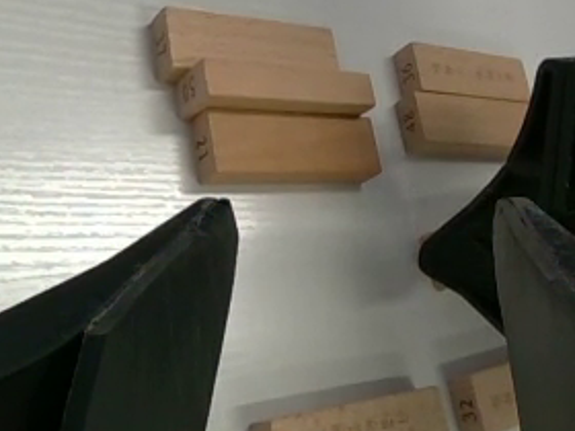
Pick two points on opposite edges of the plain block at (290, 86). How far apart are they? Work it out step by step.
Real size: about 7.7 cm
Edges: (177, 88), (370, 86)
Apparent size = sqrt((370 - 177)^2 + (88 - 86)^2) = 193 px
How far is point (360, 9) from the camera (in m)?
0.376
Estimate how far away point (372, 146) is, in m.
0.331
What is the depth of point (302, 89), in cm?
30.7
